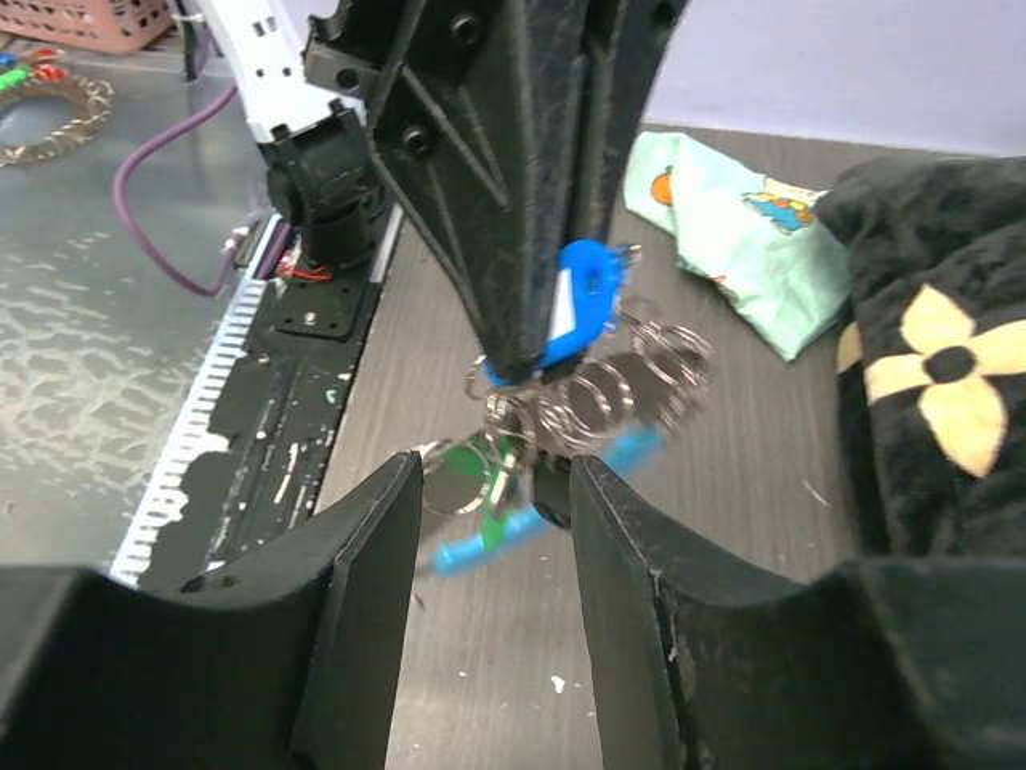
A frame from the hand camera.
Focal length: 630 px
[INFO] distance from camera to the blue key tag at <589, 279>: 5 in
